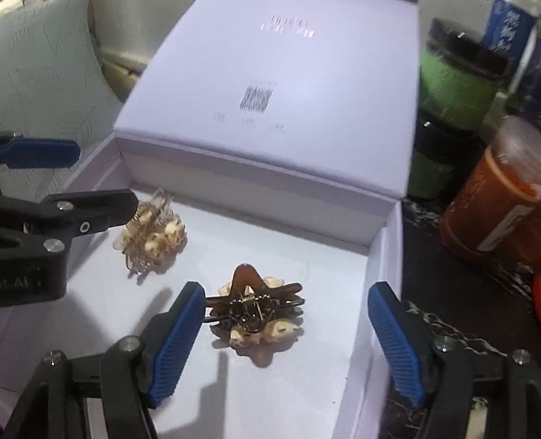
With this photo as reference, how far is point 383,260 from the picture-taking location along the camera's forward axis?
0.168 meters

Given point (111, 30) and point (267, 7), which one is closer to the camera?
point (267, 7)

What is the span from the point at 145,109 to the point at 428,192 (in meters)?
0.254

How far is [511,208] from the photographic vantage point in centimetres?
15.0

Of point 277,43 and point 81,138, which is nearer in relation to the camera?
point 277,43

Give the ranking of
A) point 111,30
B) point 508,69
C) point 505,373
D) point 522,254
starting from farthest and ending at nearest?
point 111,30, point 522,254, point 508,69, point 505,373

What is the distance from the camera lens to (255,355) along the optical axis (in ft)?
0.534

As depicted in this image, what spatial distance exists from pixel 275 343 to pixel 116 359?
0.116 metres

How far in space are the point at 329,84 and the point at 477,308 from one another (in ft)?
0.697

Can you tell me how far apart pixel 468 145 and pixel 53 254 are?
27.2cm

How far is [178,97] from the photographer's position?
0.197 meters

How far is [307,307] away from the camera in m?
0.183

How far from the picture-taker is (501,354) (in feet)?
0.511

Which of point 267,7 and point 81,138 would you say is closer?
point 267,7

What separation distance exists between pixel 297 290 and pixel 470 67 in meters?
0.193

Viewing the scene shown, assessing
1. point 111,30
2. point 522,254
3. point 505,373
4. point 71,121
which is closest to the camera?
point 505,373

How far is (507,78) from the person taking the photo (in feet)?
0.506

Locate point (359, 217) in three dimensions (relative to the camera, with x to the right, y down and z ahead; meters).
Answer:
(0.061, -0.001, 0.189)

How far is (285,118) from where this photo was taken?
0.183 metres

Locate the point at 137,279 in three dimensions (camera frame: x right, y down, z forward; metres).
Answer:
(-0.096, 0.044, 0.189)

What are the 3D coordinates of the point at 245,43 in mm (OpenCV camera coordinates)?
(-22, -142, 201)

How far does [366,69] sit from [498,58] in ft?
0.343

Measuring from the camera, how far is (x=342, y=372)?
15.6 cm
